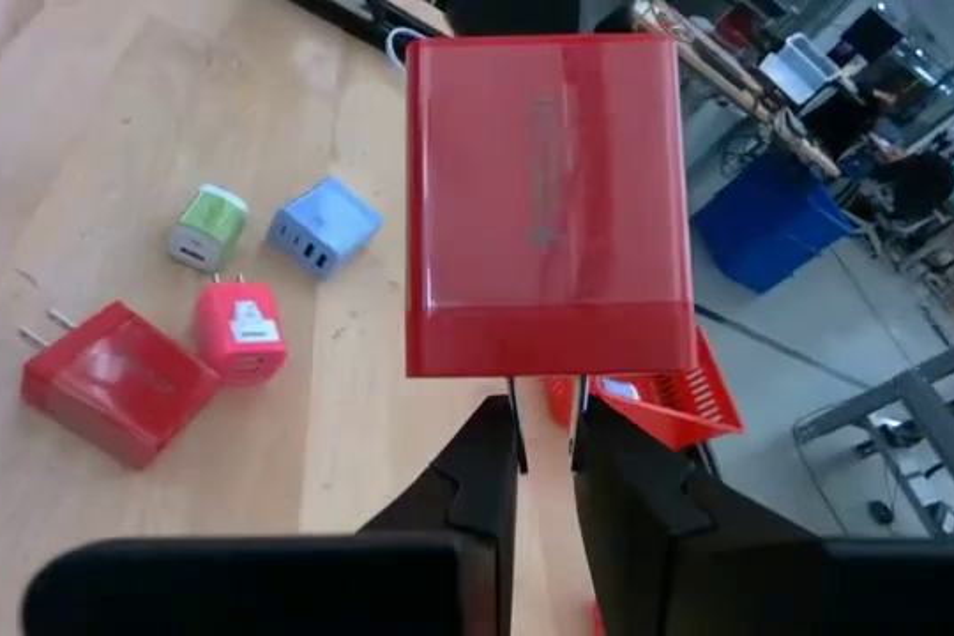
Q1. If this picture were rotated 90 degrees counterclockwise, which of the red plug block at (122, 387) or the blue block at (324, 227) would be further left?
A1. the blue block

Q2. Approaching the red plug block at (122, 387) to sweep it apart from the blue block at (324, 227): come at it from the right or left, in camera terms?
A2. right

Q3. A person stands opposite the camera, facing it. Is 'reach right from the blue block at (324, 227)' the right advice for getting the red plug block at (122, 387)?
A3. yes

Q4. Is the claim 'the red plug block at (122, 387) is nearer the camera than the blue block at (324, 227)' false?
A4. no

